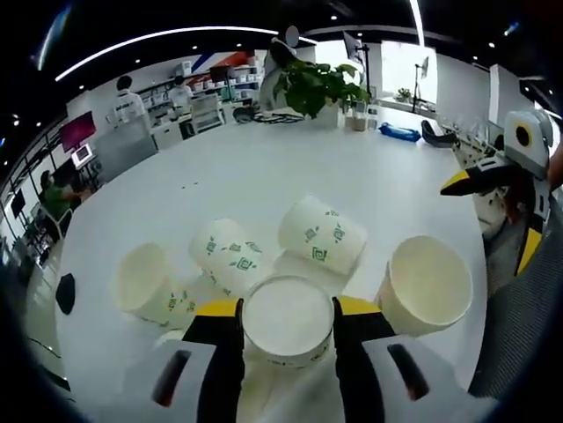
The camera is 18.7 cm above the table.
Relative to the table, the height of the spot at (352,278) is 0.0 cm.
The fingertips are 7.0 cm off the table.
